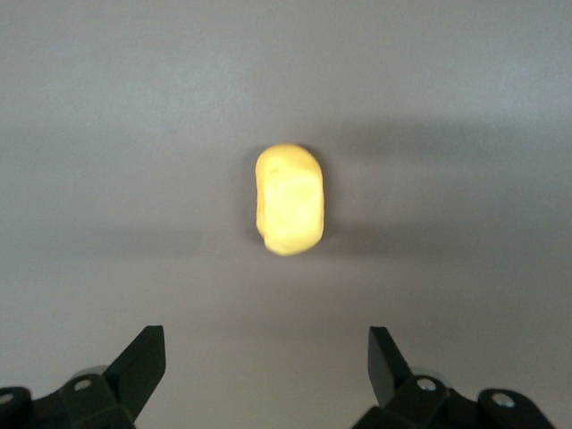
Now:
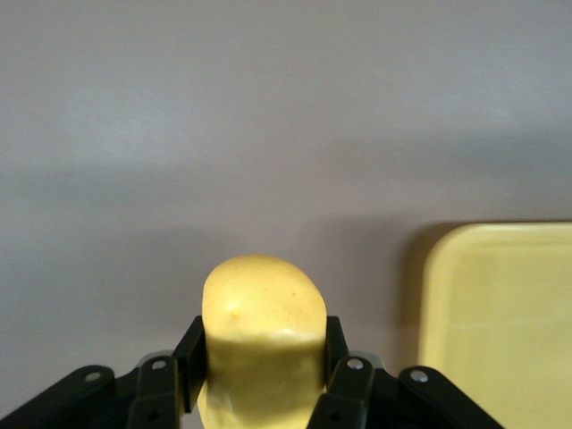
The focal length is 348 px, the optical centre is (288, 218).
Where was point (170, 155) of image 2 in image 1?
[498, 142]
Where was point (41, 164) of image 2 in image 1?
[368, 139]
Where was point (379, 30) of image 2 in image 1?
out of view
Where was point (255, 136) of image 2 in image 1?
out of view
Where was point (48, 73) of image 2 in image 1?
[398, 54]
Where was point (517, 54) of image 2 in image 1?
out of view
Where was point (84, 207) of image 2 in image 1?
[400, 183]
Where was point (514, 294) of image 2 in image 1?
out of view
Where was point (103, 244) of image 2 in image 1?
[409, 218]
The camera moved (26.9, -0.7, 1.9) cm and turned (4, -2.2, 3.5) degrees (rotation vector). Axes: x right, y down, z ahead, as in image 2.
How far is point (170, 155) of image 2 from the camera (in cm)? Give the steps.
Match in image 1: (498, 142)
Lens distortion: small
Corrected for the turn = (498, 142) rotated by (-4, 2.2, -3.5) degrees = (509, 152)
Disparity in x = 509 - 170 = 339 px
Pixels from centre = 509 - 288 = 221 px
Depth = (focal length * move right - pixels from centre * move ahead) / disparity = (348 * 26.9 - 221 * 1.9) / 339 = (9361.2 - 419.9) / 339 = 8941.3 / 339 = 26.4 cm
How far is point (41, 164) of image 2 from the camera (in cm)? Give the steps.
Match in image 1: (368, 139)
Lens distortion: small
Corrected for the turn = (368, 139) rotated by (-4, 2.2, -3.5) degrees = (377, 158)
Disparity in x = 377 - 41 = 336 px
Pixels from centre = 377 - 288 = 89 px
Depth = (focal length * move right - pixels from centre * move ahead) / disparity = (348 * 26.9 - 89 * 1.9) / 336 = (9361.2 - 169.1) / 336 = 9192.1 / 336 = 27.4 cm
